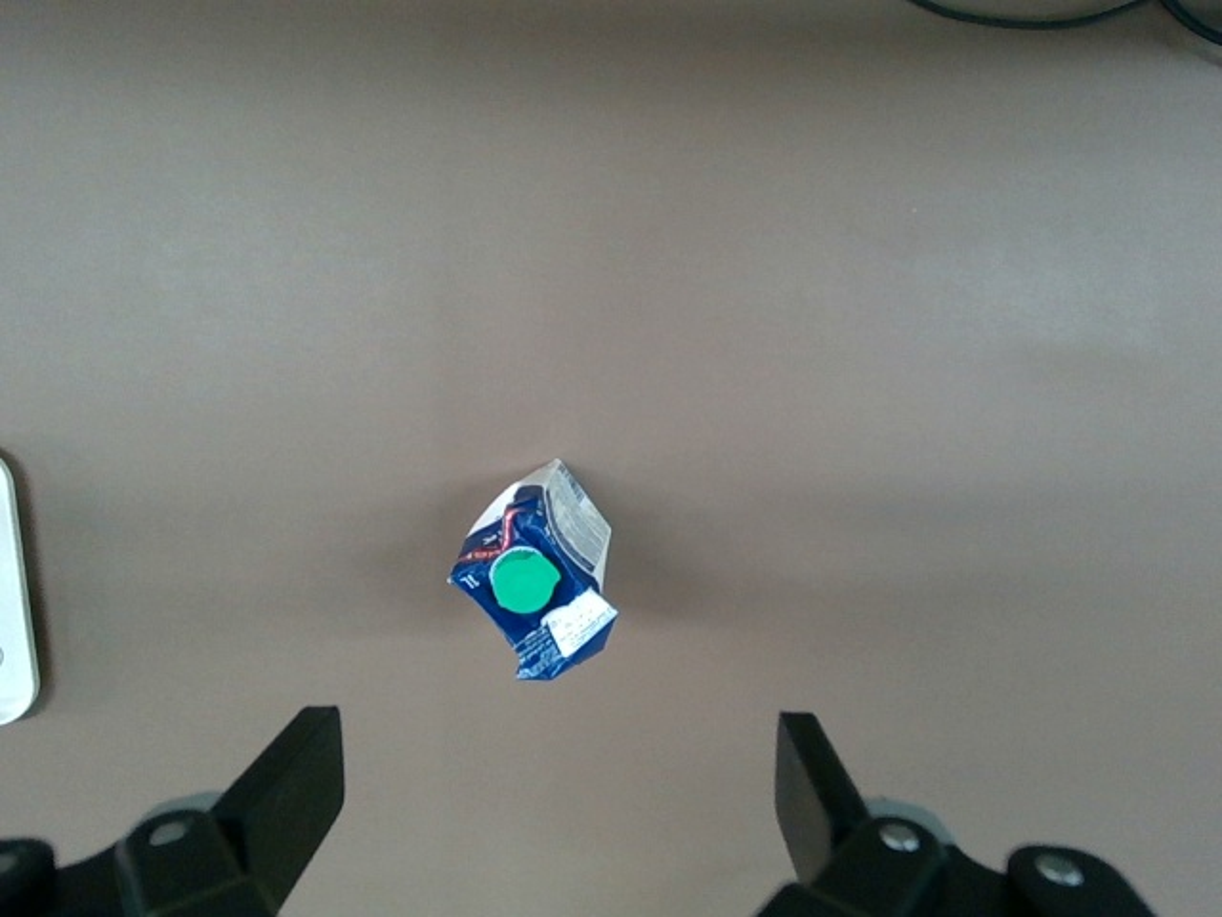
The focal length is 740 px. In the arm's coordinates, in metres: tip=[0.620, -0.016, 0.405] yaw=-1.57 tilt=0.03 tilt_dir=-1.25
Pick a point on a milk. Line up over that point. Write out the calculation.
Milk: pixel (535, 572)
Where the gripper would land: (580, 487)
Gap right in the image: about -0.022 m
Gap up in the image: about -0.017 m
Image right, in the arm's axes = (cos(yaw), sin(yaw)) = (cos(-1.57), sin(-1.57)) = (0.001, -1.000)
Image up, in the arm's axes = (-sin(yaw), cos(yaw)) = (1.000, 0.001)
Move = gap right * image right + gap up * image up = -0.022 * (0.001, -1.000) + (-0.017) * (1.000, 0.001) = (-0.017, 0.022) m
Target = tip + move = (0.620, -0.016) + (-0.017, 0.022) = (0.603, 0.006) m
Length of the move = sqrt((-0.017)^2 + 0.022^2) = 0.028 m
Lined up already (within 0.02 m)? 0.028 >= 0.02, so no
